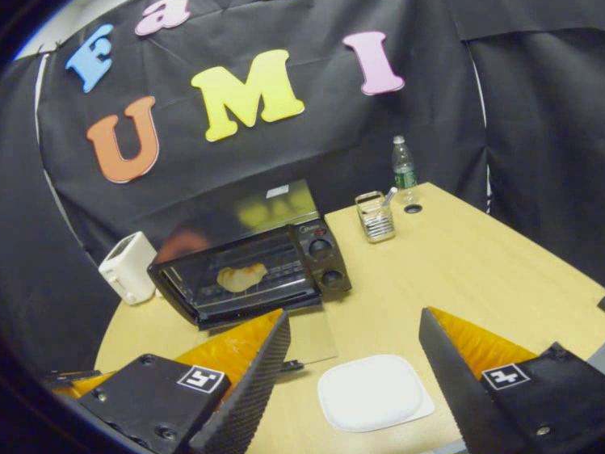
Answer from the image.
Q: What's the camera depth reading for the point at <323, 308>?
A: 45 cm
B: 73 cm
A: A
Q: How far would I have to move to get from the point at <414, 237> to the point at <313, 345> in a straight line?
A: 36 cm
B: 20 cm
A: A
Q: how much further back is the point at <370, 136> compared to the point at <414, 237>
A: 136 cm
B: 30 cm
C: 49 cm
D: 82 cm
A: B
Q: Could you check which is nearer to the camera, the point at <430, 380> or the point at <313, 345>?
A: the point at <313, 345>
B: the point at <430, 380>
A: B
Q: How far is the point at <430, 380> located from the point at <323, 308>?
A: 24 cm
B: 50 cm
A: A
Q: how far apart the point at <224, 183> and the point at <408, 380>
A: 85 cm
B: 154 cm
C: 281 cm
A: A
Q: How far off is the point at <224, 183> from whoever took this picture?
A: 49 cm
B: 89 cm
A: B
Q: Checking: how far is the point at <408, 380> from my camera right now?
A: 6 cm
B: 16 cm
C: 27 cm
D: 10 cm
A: C
